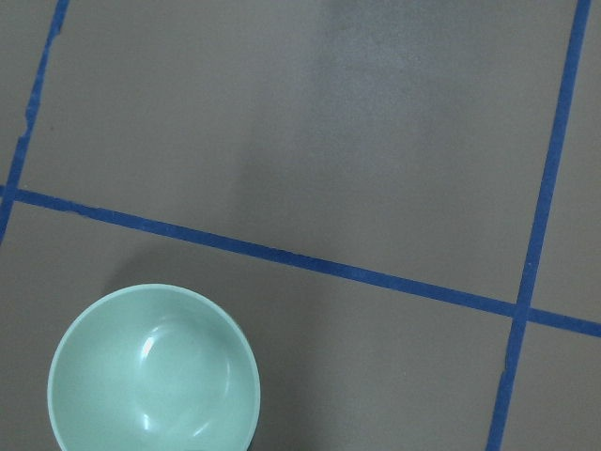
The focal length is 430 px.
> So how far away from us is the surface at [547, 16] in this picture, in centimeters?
32.7cm
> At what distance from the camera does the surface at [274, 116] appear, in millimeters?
331mm
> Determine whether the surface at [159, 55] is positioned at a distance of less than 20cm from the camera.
Nope
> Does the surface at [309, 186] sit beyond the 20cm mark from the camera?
Yep
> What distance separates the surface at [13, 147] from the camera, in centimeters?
33.8cm
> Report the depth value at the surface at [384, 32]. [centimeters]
33.2cm
